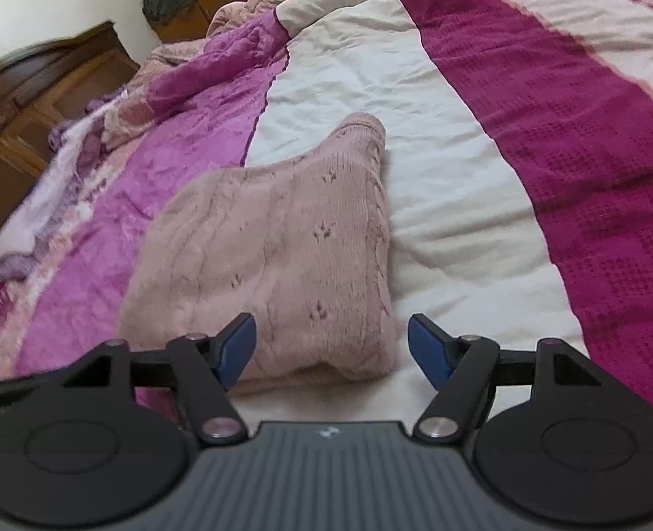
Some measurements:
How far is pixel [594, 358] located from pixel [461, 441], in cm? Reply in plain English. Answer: Close to 14.1 centimeters.
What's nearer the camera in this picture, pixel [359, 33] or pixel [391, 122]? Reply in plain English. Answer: Pixel [391, 122] is nearer the lens.
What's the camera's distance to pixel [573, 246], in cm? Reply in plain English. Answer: I'd say 19.9 centimeters.
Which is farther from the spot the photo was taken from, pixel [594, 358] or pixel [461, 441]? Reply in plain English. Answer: Pixel [594, 358] lies farther out.
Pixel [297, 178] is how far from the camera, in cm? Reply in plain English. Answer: I'd say 25.8 centimeters.
